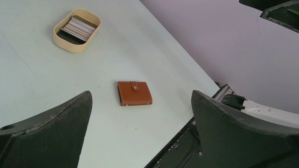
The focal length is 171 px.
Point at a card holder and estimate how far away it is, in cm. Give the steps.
Position in the image: (135, 93)
Opposite edges: (134, 81), (135, 105)
Size in the image = √((135 - 134)² + (105 - 81)²) = 24 px
True size ≈ 7.8 cm
Depth = focal length × true size / size in the image = 171 × 7.8 / 24 = 55.6 cm
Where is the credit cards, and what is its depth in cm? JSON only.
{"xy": [78, 28], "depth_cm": 56.1}
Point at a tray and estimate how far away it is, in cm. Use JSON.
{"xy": [70, 47], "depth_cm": 50.3}
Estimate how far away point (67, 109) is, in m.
0.10
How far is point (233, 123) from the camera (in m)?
0.08
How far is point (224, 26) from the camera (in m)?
0.77
